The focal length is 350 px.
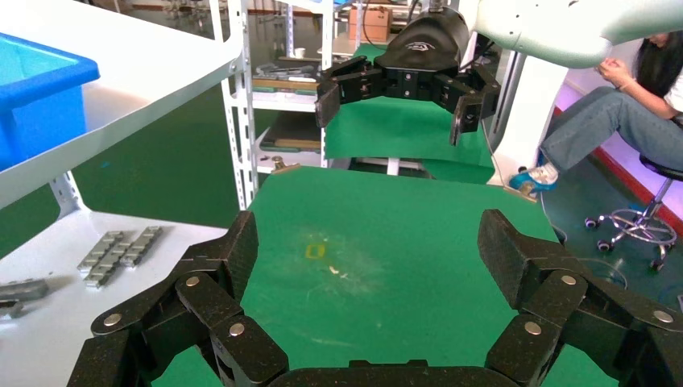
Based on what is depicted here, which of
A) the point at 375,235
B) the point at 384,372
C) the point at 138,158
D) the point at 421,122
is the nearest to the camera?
the point at 384,372

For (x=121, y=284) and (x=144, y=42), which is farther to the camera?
(x=121, y=284)

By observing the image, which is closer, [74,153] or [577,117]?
[74,153]

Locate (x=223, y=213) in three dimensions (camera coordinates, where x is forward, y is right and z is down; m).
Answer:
(2.022, -0.685, 0.089)

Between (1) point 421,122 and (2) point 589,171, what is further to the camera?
(2) point 589,171

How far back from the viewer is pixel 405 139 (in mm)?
1677

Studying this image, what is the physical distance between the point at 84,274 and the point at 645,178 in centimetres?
312.9

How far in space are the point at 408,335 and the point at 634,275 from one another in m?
1.971

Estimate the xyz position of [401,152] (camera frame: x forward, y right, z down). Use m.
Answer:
(1.697, 0.286, -0.217)

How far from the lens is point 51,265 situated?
0.711 m

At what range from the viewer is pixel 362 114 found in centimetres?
173.7

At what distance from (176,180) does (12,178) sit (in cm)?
217.0

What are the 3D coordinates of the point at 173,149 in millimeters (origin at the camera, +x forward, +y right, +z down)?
(2622, -1266, -362)

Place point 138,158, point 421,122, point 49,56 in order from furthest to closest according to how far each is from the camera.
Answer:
point 138,158 → point 421,122 → point 49,56

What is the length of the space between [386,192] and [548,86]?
4.901ft

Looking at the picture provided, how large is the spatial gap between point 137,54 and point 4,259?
569mm

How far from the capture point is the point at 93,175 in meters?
2.293

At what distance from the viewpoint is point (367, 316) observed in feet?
1.614

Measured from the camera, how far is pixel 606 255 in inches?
75.49

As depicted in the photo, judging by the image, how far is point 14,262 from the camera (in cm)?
71.7

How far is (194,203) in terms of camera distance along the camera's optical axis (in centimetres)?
208.6

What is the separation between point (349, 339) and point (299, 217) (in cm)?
27.9

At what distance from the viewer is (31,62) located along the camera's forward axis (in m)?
0.336
